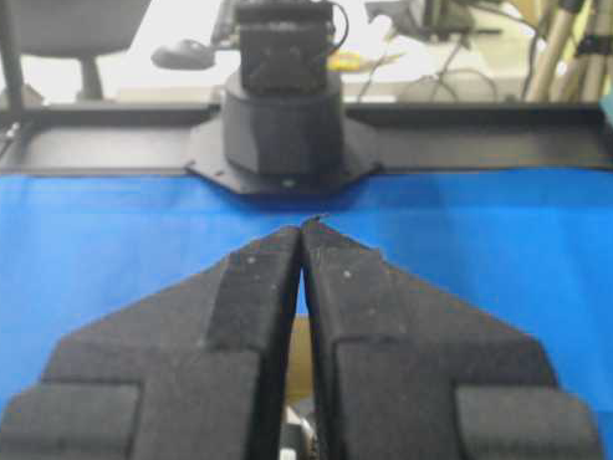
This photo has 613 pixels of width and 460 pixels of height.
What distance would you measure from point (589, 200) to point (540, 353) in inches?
28.78

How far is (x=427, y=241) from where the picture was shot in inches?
28.08

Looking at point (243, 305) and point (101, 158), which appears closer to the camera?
point (243, 305)

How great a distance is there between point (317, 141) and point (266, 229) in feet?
0.343

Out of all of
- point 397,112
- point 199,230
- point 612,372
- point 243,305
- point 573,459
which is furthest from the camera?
point 397,112

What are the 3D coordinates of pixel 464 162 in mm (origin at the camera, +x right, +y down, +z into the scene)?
(165, -71, 853)

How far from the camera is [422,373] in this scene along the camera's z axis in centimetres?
8.9

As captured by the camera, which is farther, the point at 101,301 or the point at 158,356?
the point at 101,301

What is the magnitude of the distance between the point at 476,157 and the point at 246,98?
26.3 centimetres

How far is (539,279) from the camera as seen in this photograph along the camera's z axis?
66.7 centimetres

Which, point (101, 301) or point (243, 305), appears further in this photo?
point (101, 301)

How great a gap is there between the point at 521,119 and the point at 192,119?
38.0 cm

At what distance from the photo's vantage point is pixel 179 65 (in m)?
1.203

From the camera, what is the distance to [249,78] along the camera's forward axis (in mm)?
753

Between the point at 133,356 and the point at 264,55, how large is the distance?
672 mm

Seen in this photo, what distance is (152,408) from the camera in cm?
8.1

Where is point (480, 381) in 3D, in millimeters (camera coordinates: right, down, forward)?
(18, 16, 86)

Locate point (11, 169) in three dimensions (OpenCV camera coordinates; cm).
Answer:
(-30.6, -6.3, 82.7)

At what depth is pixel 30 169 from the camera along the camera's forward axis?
82.7 centimetres

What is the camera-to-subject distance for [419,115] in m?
0.936

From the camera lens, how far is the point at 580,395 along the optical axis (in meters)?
0.083

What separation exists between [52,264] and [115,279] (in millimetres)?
62

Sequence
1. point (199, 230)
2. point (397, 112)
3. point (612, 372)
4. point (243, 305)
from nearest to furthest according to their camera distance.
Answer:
point (243, 305) < point (612, 372) < point (199, 230) < point (397, 112)
